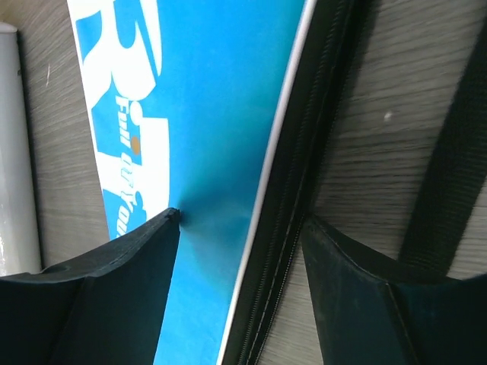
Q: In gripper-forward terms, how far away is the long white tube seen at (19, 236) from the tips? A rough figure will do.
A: Roughly 11 cm
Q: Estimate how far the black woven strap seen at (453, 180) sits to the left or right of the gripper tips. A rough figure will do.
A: Right 8 cm
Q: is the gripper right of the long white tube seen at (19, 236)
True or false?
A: True
